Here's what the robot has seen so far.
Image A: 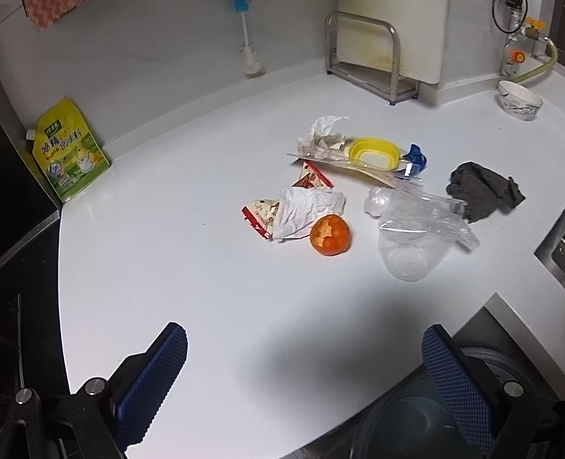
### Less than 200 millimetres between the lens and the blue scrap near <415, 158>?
no

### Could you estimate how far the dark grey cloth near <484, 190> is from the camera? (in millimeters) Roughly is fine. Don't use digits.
two hundred ninety-six millimetres

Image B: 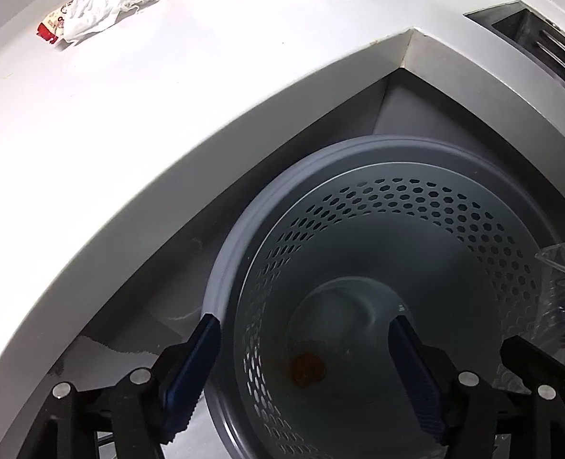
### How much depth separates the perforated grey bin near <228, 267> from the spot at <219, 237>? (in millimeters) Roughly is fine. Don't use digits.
twenty-six millimetres

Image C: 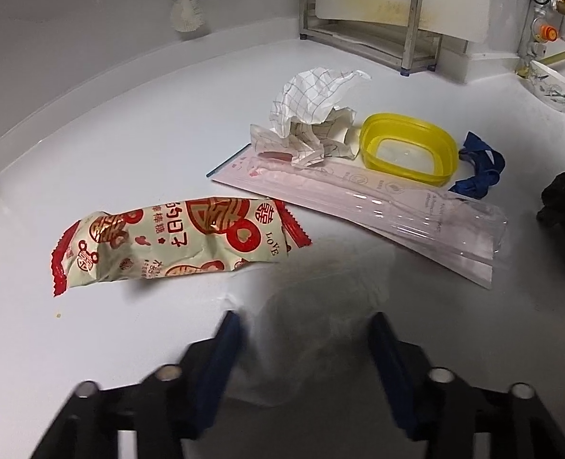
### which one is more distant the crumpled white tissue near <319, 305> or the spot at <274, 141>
the spot at <274, 141>

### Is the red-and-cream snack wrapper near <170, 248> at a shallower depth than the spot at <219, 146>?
yes

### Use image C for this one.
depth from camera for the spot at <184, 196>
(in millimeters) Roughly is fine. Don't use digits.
one hundred eighty-three millimetres

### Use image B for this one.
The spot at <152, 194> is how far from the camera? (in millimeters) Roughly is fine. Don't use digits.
ninety-seven millimetres

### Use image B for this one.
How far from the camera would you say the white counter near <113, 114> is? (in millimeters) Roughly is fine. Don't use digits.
one hundred ten millimetres

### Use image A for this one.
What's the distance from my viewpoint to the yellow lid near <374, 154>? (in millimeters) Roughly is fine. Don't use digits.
four hundred seventeen millimetres

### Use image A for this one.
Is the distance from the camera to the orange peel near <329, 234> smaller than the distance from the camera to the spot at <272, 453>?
no

